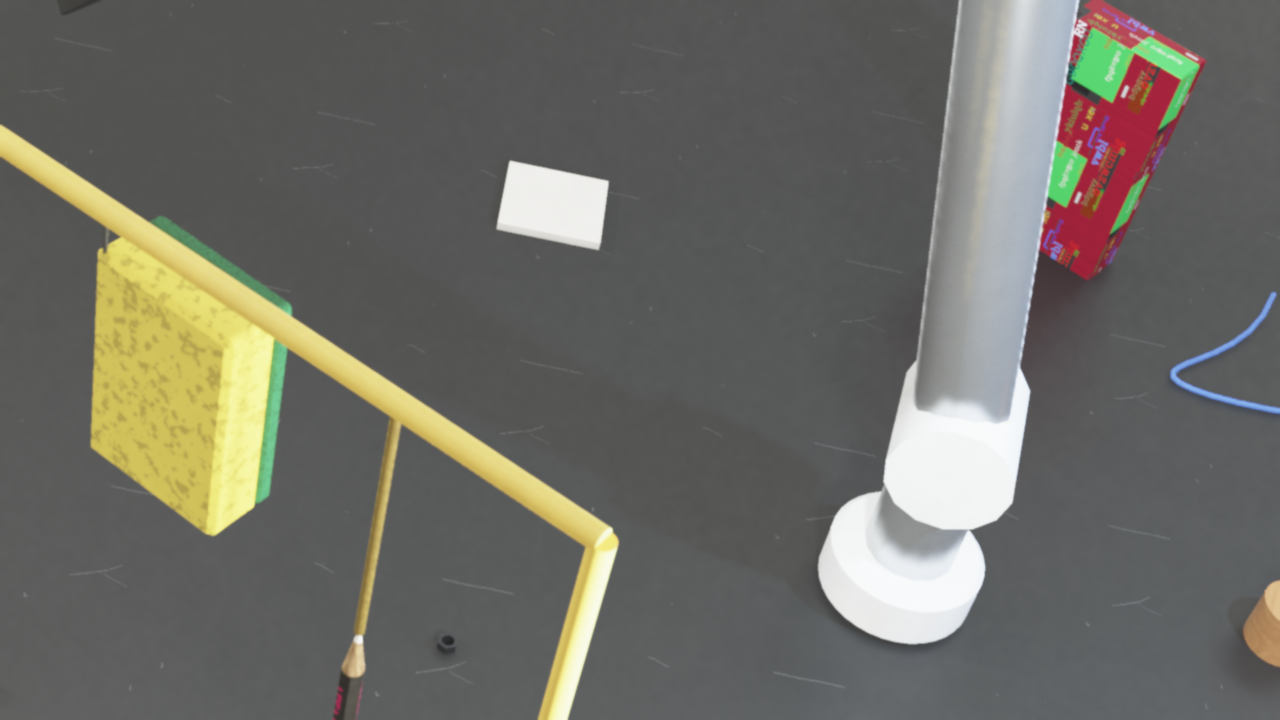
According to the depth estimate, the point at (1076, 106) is 133.9 cm from the camera.
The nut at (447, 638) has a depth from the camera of 104.8 cm.
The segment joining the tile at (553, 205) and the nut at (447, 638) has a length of 37.4 cm.
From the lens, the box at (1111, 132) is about 133.0 cm away.
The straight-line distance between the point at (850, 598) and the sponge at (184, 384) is 57.7 cm.
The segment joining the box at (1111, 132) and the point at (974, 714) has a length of 44.0 cm.
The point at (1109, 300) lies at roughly 138.3 cm from the camera.
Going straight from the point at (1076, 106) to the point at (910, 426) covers 39.7 cm.
